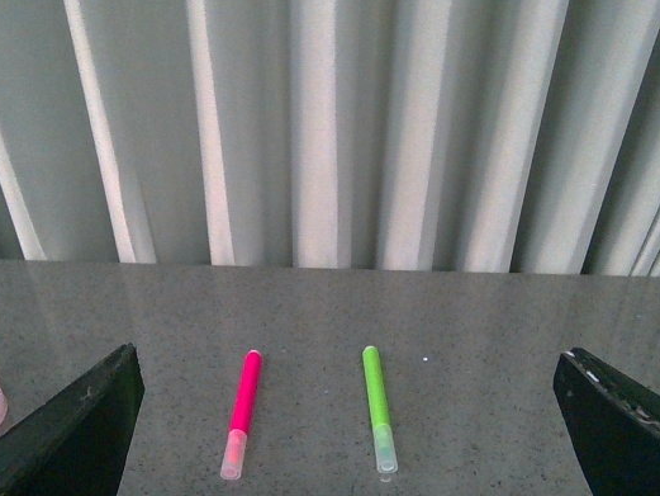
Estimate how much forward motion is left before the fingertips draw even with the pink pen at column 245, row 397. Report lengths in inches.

That'd be 9.4 inches.

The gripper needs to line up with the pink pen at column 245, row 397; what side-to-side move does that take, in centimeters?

My estimate is 5.5 centimeters left.

